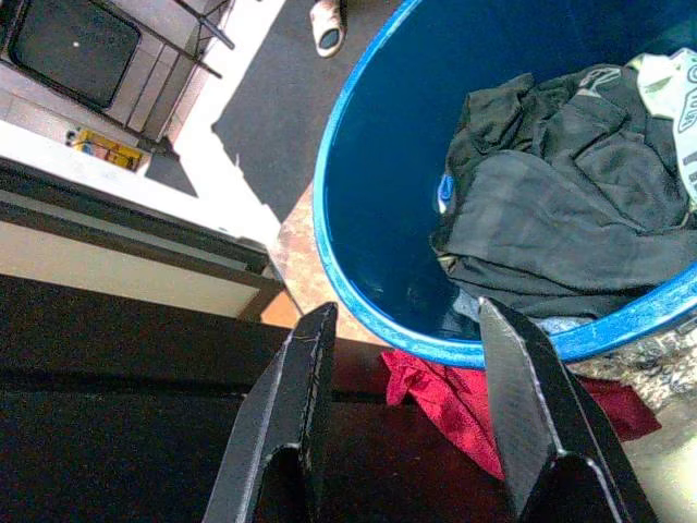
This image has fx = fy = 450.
[request] What's the camera depth reading for the red cloth at pixel (456, 404) (centimeters)? Reply in plain English.
[reply] The red cloth at pixel (456, 404) appears at a camera distance of 42.7 centimetres.
[request] What's farther from the viewpoint: the spot at pixel (375, 220) or the spot at pixel (615, 484)? Reply in plain English.
[reply] Of the two, the spot at pixel (375, 220) and the spot at pixel (615, 484), the farther is the spot at pixel (375, 220).
[request] closer one? the spot at pixel (571, 265) / the spot at pixel (603, 385)
Reply in plain English.
[reply] Between the spot at pixel (571, 265) and the spot at pixel (603, 385), the lens is nearest to the spot at pixel (571, 265).
[request] What distance separates the spot at pixel (405, 490) from the camera (centimeters)? Reply in plain English.
[reply] The distance from the camera to the spot at pixel (405, 490) is 34.2 centimetres.
[request] So how far is the red cloth at pixel (456, 404) from the spot at pixel (571, 265) (centimeters)? Reply in plain English.
[reply] Between the red cloth at pixel (456, 404) and the spot at pixel (571, 265), the distance is 19.4 centimetres.
[request] For this photo, is the spot at pixel (631, 254) or the spot at pixel (380, 477) closer to the camera? Reply in plain English.
[reply] The spot at pixel (631, 254) and the spot at pixel (380, 477) differ in depth, and the closer of them is the spot at pixel (631, 254).
[request] Give an estimate of the distance between the spot at pixel (375, 220) and the spot at pixel (603, 385). Measure in centimeters. Reply in plain English.
[reply] Measured point to point, the spot at pixel (375, 220) and the spot at pixel (603, 385) are 28.9 centimetres apart.
[request] Quick check: how far is the spot at pixel (380, 477) from the spot at pixel (405, 490) (centimeters)? Reply in plain English.
[reply] As the crow flies, the spot at pixel (380, 477) to the spot at pixel (405, 490) is 2.2 centimetres.
